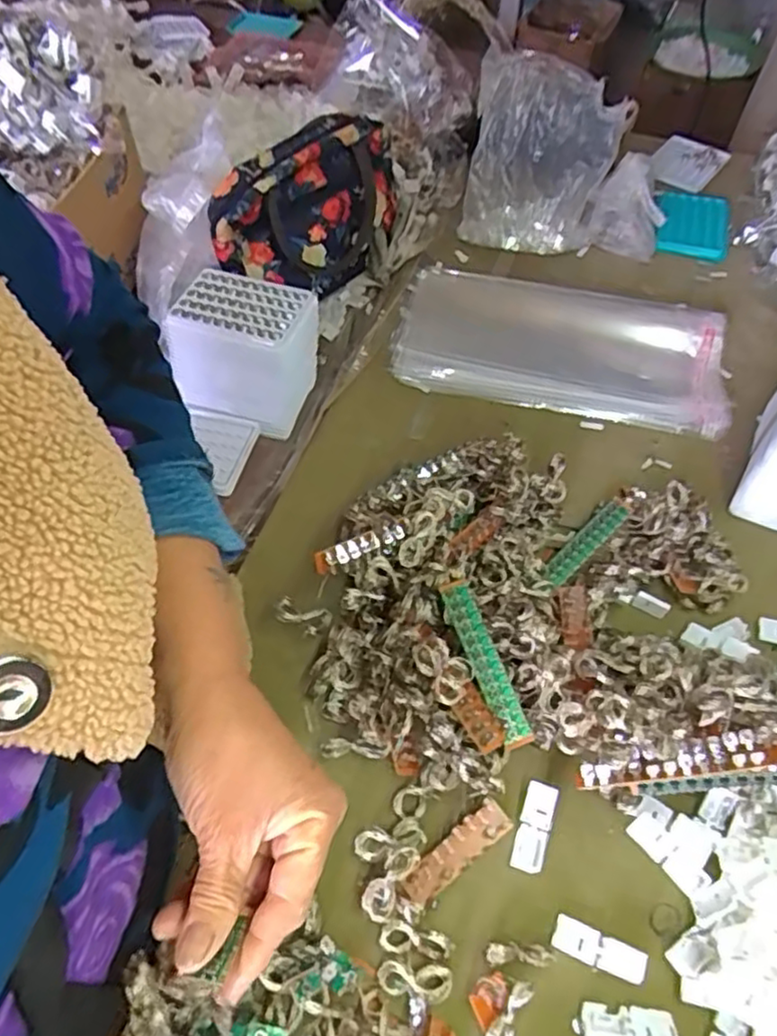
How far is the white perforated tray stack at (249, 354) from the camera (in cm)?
70.2
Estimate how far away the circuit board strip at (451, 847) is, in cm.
44.7
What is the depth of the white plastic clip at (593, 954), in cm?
42.2
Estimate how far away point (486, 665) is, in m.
0.495
